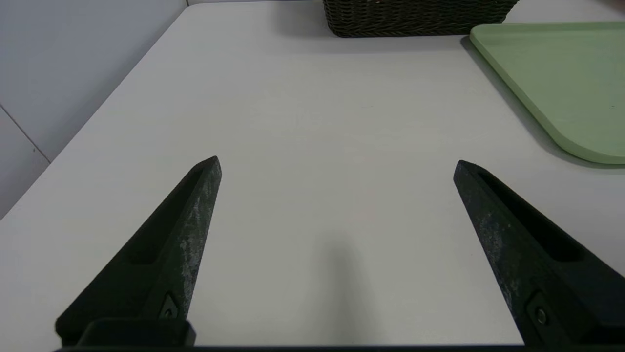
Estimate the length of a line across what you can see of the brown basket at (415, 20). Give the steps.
True size ~ 23.7 cm
Edge pixels: (326, 19), (505, 19)
Size in the image = 505 - 326 = 179 px
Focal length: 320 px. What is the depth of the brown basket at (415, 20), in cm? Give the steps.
Distance from the camera = focal length * true size / size in the image = 320 * 23.7 / 179 = 42.4 cm
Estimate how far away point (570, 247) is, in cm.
7.8
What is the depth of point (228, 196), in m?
0.228
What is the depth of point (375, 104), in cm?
31.0
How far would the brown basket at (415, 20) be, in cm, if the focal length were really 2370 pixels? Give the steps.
Distance from the camera = focal length * true size / size in the image = 2370 * 23.7 / 179 = 313.8 cm
